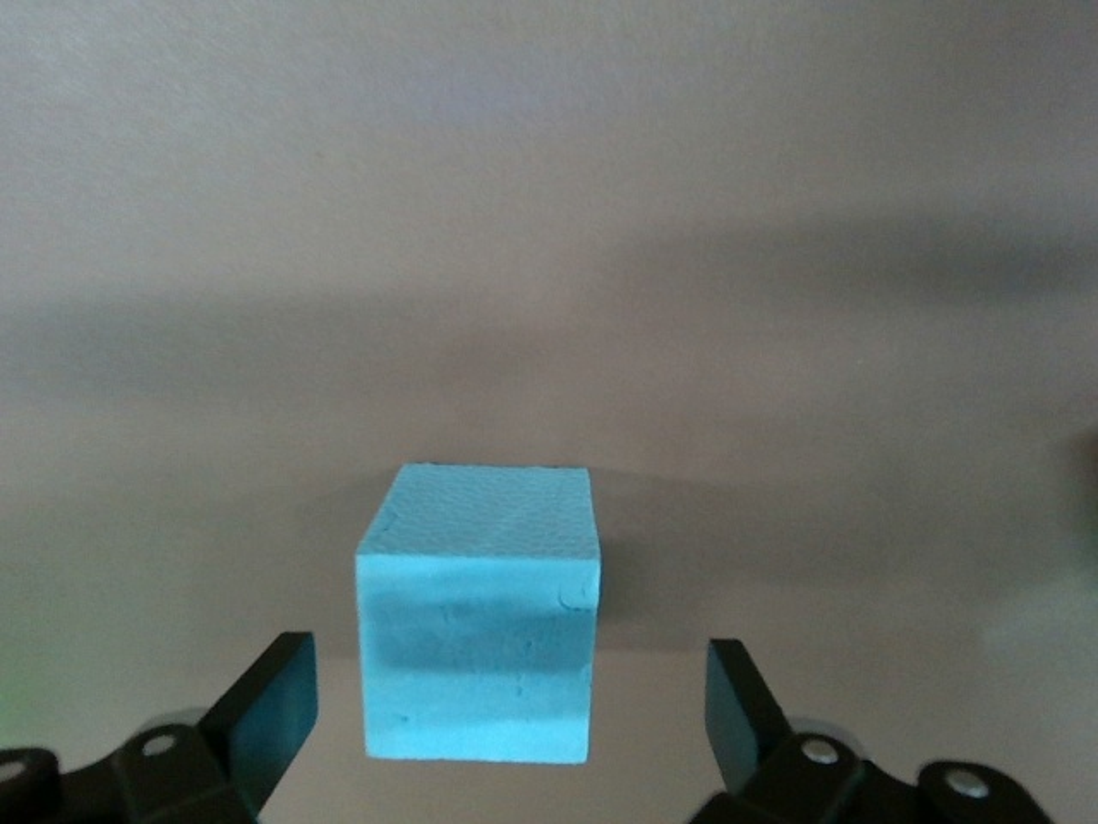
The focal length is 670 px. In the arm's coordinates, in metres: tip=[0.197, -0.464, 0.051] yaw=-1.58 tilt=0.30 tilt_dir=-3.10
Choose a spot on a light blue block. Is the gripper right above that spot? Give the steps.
Light blue block: pixel (481, 610)
Spot straight below the gripper: (512, 670)
Gap right in the picture ~ -0.007 m
Gap up in the picture ~ 0.018 m
Picture right, in the arm's axes = (cos(yaw), sin(yaw)) = (cos(-1.58), sin(-1.58)) = (-0.009, -1.000)
Picture up, in the arm's axes = (-sin(yaw), cos(yaw)) = (1.000, -0.009)
Move = gap right * picture right + gap up * picture up = -0.007 * (-0.009, -1.000) + 0.018 * (1.000, -0.009) = (0.018, 0.007) m
New position = tip + move = (0.197, -0.464) + (0.018, 0.007) = (0.215, -0.457) m
Distance to move = sqrt(0.018**2 + 0.007**2) = 0.019 m
Lined up (within 0.02 m)? 0.019 < 0.02, so yes
